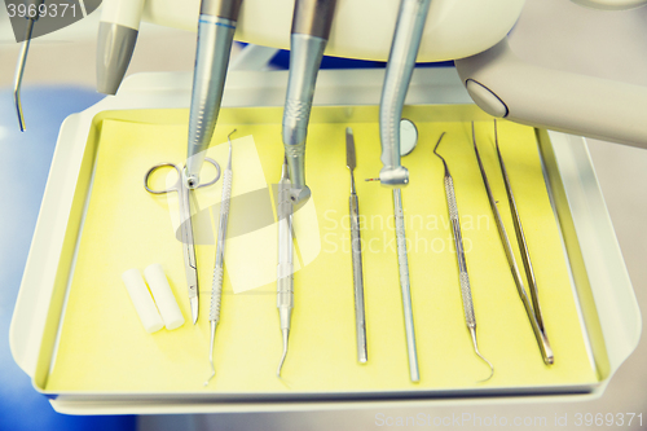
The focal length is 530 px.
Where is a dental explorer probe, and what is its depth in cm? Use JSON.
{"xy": [220, 255], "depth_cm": 30.6}
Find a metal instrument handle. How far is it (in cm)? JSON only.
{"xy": [357, 278], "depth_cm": 30.3}
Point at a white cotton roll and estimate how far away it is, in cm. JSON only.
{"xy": [163, 297], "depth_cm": 29.4}
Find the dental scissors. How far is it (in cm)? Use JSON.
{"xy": [185, 225], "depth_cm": 31.9}
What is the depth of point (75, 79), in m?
0.441
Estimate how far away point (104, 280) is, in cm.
30.6
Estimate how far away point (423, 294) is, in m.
0.303
